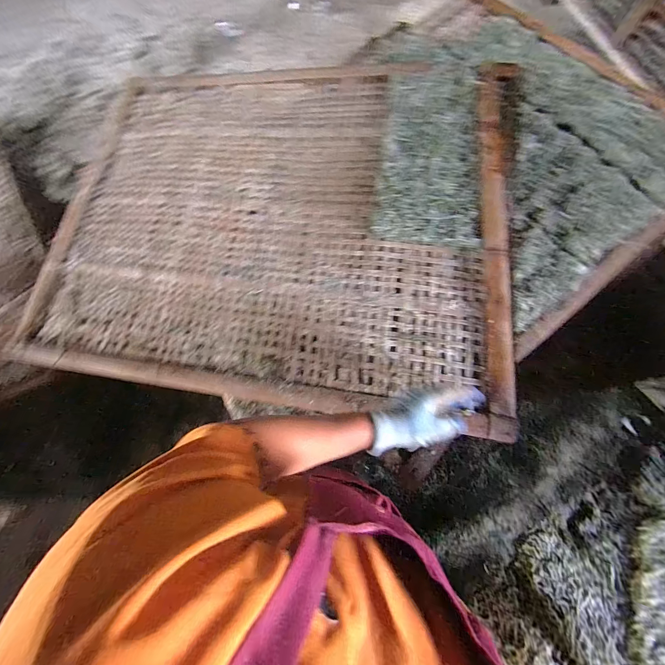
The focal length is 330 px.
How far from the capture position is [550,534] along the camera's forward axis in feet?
1.48

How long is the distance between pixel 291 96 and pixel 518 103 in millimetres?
539

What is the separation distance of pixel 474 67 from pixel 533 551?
3.005 feet

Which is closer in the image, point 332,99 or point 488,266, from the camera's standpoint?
point 488,266

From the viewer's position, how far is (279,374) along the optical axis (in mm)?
599

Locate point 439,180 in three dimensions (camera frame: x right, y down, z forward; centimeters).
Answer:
(21.5, -30.7, 65.5)

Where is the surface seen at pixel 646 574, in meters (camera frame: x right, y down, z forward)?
(0.330, 0.255, 0.367)

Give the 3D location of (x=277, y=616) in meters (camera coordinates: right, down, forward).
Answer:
(-0.027, 0.135, 0.159)

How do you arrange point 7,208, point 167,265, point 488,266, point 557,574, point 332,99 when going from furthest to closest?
point 7,208 > point 332,99 > point 167,265 > point 488,266 > point 557,574

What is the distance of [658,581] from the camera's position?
1.189ft

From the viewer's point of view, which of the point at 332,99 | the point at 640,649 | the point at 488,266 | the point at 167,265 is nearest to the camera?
the point at 640,649

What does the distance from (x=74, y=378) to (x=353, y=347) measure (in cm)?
115.1

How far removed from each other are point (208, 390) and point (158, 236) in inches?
14.58

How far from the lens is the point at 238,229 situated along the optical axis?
688mm

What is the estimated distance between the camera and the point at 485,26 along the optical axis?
87.3 centimetres

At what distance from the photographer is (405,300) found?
0.61m

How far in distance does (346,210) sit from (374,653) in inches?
25.22

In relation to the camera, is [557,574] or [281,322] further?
[281,322]

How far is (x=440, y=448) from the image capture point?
581 millimetres

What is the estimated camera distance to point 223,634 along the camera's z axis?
0.14 m

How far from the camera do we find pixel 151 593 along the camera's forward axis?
0.13 metres

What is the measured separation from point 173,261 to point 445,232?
559 mm
